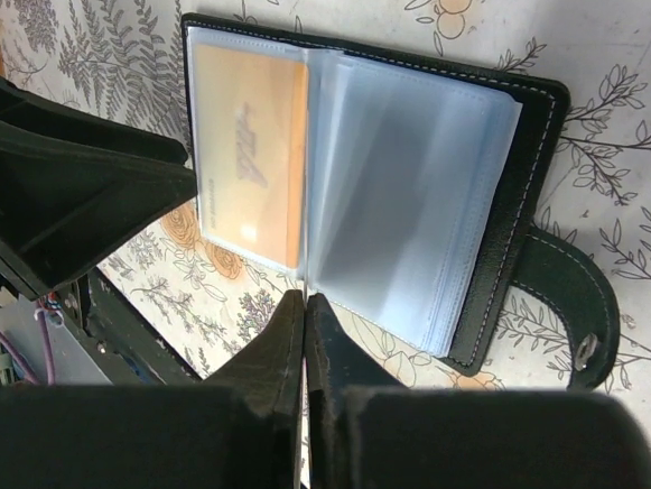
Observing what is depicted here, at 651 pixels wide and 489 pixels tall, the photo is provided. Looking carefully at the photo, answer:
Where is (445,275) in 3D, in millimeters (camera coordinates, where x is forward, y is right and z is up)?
(166, 40, -10)

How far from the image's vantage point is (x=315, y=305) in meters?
0.12

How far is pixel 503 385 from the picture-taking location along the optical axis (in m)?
0.17

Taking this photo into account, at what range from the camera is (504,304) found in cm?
16.3

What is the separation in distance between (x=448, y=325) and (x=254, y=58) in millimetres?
121

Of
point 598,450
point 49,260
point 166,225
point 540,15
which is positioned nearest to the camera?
point 598,450

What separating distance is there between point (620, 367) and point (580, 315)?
0.075 ft

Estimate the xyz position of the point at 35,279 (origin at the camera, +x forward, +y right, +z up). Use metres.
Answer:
(0.190, -0.117, -0.014)

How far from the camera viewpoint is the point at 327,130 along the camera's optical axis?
17.2 centimetres

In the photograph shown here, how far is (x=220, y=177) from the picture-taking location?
220mm

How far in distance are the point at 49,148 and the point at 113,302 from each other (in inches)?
9.12

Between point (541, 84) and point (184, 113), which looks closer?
point (541, 84)

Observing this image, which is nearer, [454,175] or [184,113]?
[454,175]

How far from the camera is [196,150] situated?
0.22m

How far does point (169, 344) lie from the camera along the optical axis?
1.128 ft

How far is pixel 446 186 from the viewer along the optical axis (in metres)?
0.15

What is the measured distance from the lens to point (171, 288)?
31.2 centimetres

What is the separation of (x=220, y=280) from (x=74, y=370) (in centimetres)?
34.1

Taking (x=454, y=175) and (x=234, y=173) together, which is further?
(x=234, y=173)

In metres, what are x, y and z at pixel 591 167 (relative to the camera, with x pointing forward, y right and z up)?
(0.132, 0.071, 0.021)

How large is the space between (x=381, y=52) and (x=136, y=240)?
228 mm

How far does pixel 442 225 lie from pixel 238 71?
0.324 ft

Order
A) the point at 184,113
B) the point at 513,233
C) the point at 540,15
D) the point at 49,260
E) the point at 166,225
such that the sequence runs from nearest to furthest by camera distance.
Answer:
the point at 540,15, the point at 513,233, the point at 49,260, the point at 184,113, the point at 166,225
